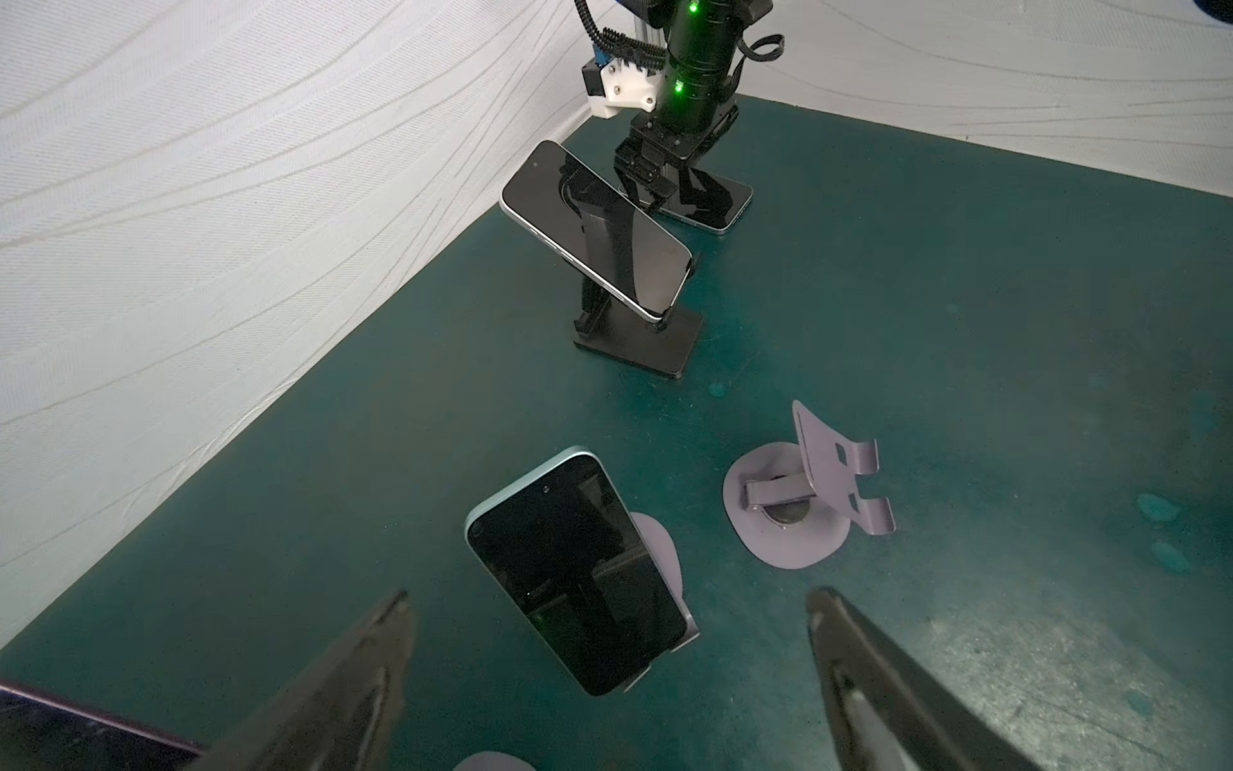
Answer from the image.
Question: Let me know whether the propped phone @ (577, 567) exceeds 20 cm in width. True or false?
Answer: False

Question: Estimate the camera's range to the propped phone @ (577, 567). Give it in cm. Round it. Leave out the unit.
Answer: 22

